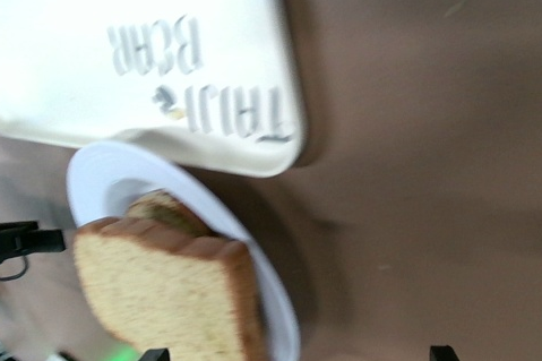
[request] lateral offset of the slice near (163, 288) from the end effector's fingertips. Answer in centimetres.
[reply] 9.4 left
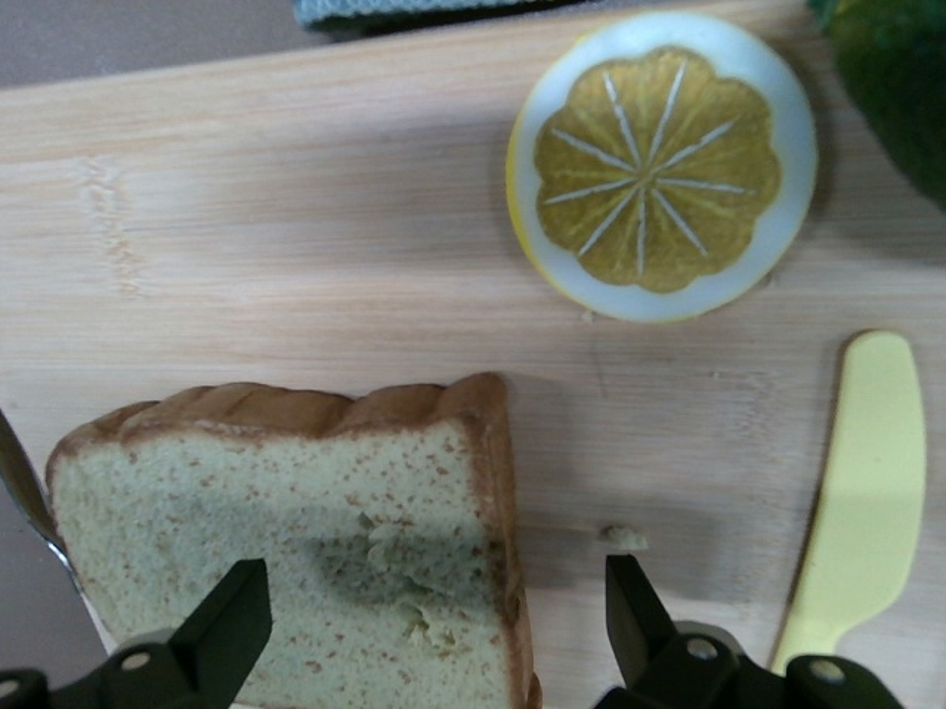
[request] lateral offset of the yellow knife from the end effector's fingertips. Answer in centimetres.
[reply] 10.2 right
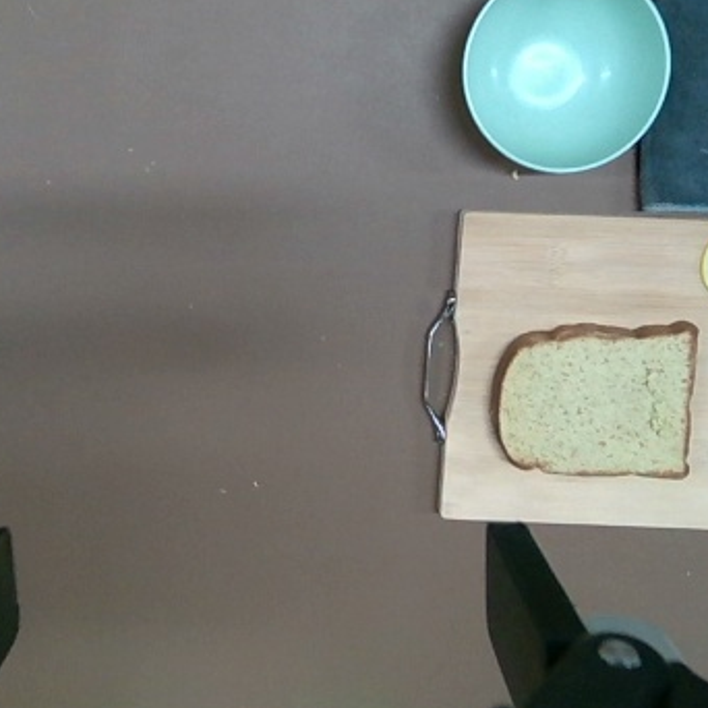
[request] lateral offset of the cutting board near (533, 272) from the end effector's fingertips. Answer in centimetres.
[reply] 17.9 right
